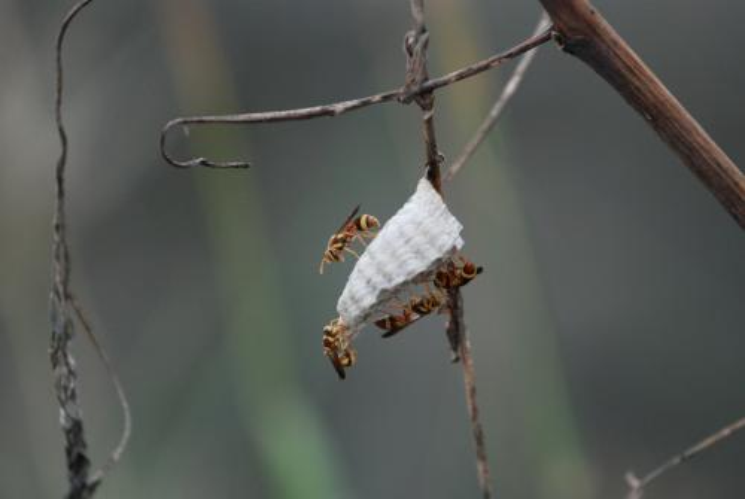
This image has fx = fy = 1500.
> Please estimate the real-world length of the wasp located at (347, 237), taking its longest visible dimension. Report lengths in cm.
1.7
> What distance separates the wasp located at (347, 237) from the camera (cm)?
33.7
